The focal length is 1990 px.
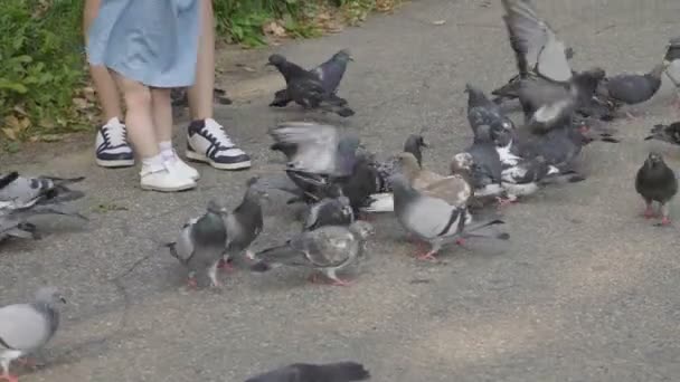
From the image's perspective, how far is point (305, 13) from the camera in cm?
1593

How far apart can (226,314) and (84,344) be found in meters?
0.65

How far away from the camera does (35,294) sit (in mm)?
7475

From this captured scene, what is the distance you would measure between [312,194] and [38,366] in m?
2.34

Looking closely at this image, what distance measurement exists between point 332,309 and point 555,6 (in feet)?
30.1

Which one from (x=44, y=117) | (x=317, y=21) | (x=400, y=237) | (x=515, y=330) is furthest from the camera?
(x=317, y=21)

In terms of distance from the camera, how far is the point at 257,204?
8.40 m

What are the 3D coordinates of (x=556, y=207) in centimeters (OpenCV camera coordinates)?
(104, 8, 951)

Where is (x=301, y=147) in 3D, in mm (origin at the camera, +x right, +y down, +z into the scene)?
(-184, -206, 9481)

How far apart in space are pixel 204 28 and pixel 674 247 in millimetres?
2855

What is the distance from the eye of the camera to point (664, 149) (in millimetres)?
10874

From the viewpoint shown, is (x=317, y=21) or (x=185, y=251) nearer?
(x=185, y=251)

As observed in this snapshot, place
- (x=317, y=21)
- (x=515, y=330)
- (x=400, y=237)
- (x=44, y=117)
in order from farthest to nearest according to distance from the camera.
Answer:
(x=317, y=21) > (x=44, y=117) > (x=400, y=237) > (x=515, y=330)

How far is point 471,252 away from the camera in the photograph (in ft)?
28.4

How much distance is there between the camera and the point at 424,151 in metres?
10.9

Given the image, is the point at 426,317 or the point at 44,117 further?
the point at 44,117

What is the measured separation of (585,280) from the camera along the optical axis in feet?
26.9

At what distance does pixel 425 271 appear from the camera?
8365 mm

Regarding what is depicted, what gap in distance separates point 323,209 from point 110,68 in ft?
6.34

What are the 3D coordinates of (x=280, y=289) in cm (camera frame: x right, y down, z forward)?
(-24, 40, 813)

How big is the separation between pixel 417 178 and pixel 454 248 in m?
0.40

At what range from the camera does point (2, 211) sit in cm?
869

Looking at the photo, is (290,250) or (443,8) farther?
(443,8)
